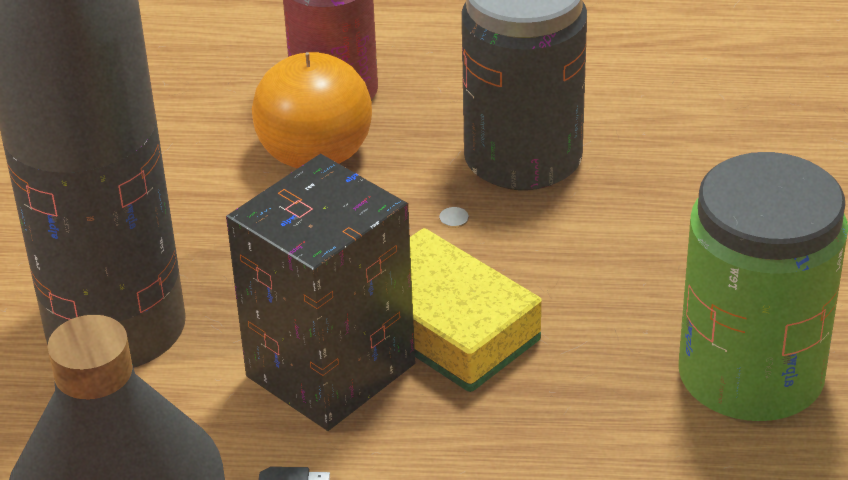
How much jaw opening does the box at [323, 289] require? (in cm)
About 10.2 cm.
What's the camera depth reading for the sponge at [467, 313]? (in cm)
About 113.1 cm.
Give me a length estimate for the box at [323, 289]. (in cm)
About 15.3 cm.
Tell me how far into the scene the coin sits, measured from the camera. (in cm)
About 125.0 cm.
